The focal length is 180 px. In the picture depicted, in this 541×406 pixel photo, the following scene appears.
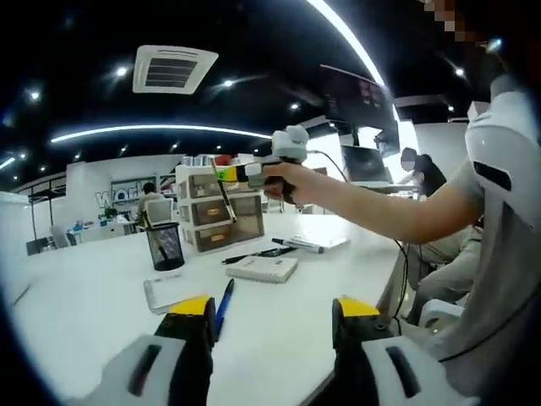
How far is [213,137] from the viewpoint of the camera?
15.526 feet

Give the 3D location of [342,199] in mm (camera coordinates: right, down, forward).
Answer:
(128, -26, 314)

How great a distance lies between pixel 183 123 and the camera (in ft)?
11.08

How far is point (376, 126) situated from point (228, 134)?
181.19 inches

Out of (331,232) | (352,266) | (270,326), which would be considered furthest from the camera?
(331,232)

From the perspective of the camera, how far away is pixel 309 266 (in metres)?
0.32

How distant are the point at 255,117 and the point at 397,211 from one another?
4.32m

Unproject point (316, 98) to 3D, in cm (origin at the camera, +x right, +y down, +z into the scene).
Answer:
(91.5, -246.4, 319.5)

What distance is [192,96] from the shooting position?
248.9cm

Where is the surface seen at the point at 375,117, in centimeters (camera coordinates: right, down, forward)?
(62.1, -58.5, 84.5)

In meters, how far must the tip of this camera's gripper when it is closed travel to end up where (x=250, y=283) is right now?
0.16

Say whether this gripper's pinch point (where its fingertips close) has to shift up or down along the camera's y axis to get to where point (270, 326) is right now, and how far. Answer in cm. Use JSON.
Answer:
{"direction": "down", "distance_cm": 7.3}

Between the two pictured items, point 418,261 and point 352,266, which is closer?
point 352,266

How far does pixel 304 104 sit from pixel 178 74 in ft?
9.31

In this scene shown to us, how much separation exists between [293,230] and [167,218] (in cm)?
219.7

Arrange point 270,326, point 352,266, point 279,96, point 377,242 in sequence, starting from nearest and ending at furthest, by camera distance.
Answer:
point 270,326
point 352,266
point 377,242
point 279,96

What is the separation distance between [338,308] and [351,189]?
0.27 meters

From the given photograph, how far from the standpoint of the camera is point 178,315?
7.7cm

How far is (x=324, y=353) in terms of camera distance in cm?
11.8

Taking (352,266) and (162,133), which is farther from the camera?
(162,133)

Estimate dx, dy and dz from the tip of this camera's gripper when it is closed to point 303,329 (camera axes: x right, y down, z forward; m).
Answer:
(0.033, 0.071, 0.032)

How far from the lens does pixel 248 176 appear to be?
31.8 centimetres

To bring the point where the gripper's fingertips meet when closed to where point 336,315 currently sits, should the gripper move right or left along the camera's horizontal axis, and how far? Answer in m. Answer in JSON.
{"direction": "right", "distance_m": 0.041}

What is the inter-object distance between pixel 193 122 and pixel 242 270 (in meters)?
4.22

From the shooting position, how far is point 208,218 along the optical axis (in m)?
0.44

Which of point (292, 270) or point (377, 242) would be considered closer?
point (292, 270)

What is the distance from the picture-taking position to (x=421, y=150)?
120.40 inches
